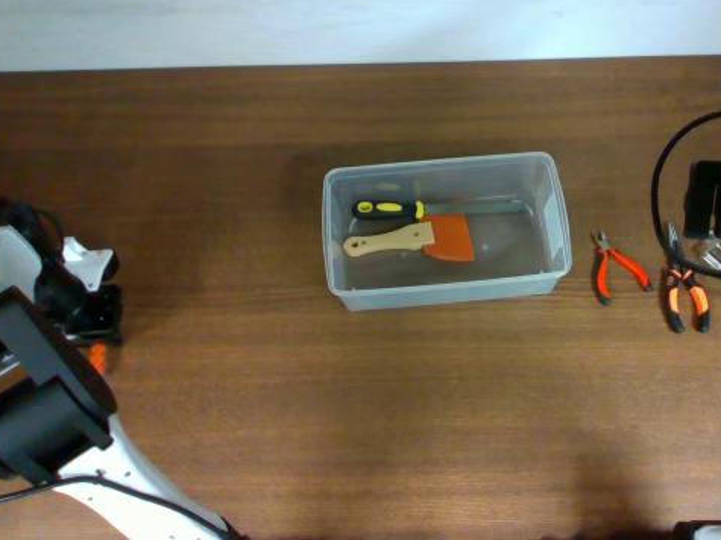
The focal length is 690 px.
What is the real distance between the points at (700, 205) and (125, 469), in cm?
53.6
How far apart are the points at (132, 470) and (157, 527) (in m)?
0.07
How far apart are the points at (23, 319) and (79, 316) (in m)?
0.32
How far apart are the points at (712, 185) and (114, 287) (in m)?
0.70
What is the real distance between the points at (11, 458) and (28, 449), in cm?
1.3
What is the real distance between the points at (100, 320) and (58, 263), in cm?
10.3
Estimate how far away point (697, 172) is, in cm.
59.9
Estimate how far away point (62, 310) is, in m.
0.79
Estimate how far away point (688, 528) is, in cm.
69.8
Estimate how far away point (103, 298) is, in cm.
85.3
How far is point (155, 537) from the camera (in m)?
0.61
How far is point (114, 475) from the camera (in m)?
0.57
